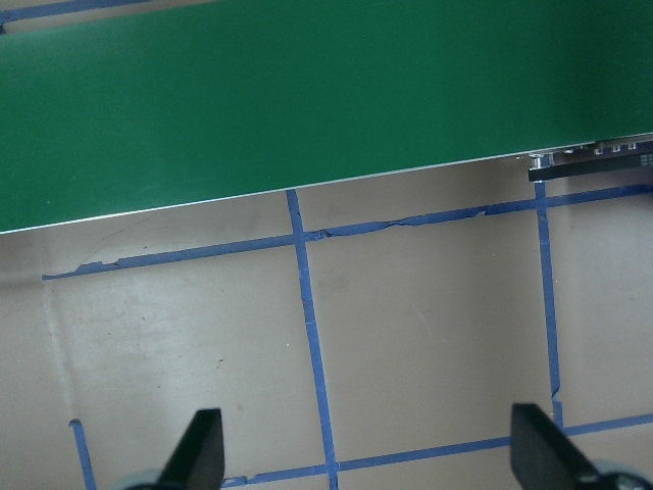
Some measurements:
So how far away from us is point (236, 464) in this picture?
48.7cm
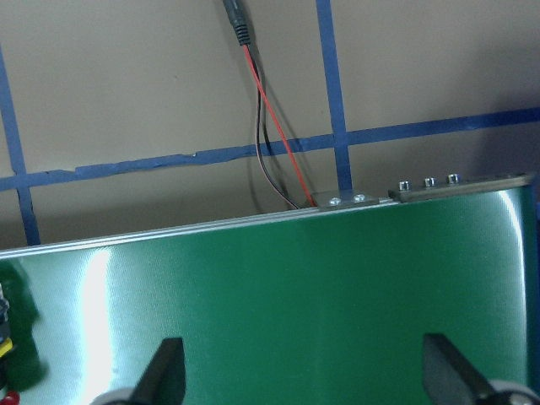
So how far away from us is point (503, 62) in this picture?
28.0cm
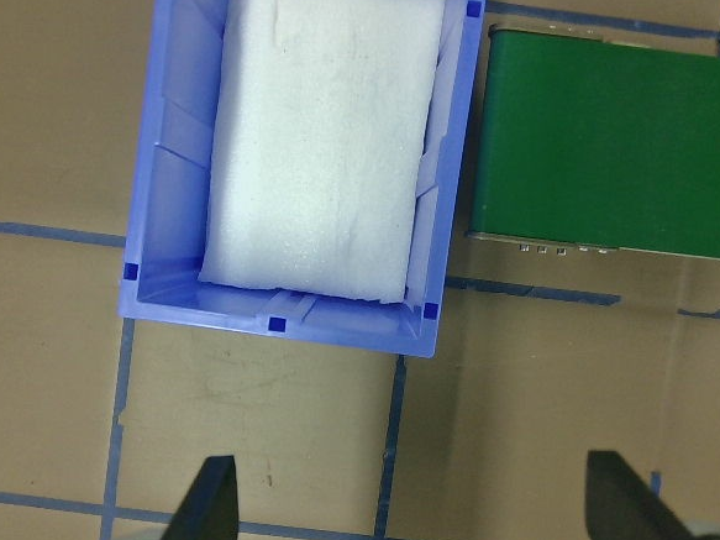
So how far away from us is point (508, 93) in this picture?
41.9cm
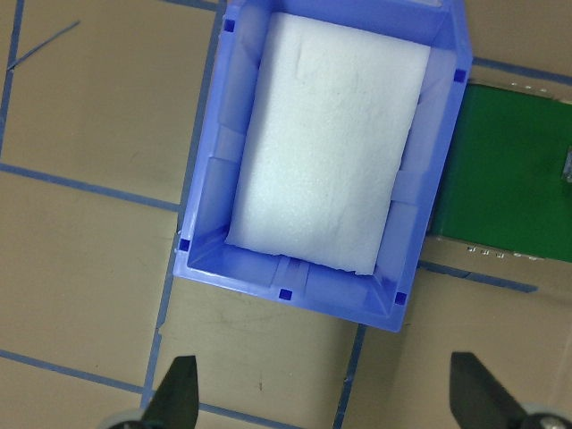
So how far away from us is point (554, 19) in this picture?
44.9cm
